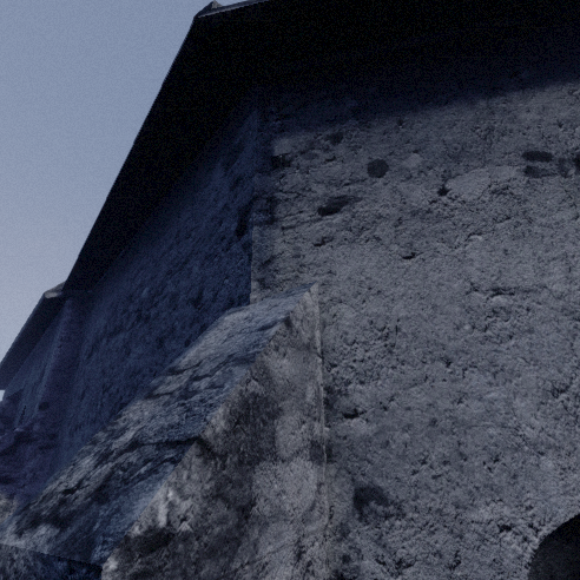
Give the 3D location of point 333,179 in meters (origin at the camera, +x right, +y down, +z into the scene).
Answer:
(0.31, -0.80, 2.68)

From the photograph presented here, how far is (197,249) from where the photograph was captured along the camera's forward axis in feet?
11.3

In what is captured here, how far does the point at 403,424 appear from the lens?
1975mm

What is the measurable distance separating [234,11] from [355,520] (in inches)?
129

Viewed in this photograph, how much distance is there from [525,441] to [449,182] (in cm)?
158

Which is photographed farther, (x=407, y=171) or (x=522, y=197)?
(x=407, y=171)

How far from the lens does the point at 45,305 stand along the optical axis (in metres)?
7.56

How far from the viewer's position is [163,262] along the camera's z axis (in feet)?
13.7

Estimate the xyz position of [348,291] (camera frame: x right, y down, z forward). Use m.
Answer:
(0.36, 0.00, 2.32)

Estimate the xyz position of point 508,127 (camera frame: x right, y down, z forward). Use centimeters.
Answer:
(151, -112, 253)

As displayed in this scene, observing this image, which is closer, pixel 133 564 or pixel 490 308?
pixel 133 564

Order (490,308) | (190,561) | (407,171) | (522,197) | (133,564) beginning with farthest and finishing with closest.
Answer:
(407,171) > (522,197) > (490,308) > (190,561) > (133,564)

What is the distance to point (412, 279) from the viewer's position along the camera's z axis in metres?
2.26

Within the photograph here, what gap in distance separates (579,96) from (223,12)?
2555 millimetres

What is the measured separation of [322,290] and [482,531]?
1.41 m

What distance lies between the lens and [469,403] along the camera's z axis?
6.38 feet

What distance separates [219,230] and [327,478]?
203cm

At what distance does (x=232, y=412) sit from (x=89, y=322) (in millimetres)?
6442

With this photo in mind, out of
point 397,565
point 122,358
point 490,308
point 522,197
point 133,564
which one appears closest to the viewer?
point 133,564

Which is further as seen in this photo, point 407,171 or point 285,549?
point 407,171

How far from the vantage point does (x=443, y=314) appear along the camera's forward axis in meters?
2.14

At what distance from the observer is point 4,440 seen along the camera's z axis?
612cm

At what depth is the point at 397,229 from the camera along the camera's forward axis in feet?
7.93
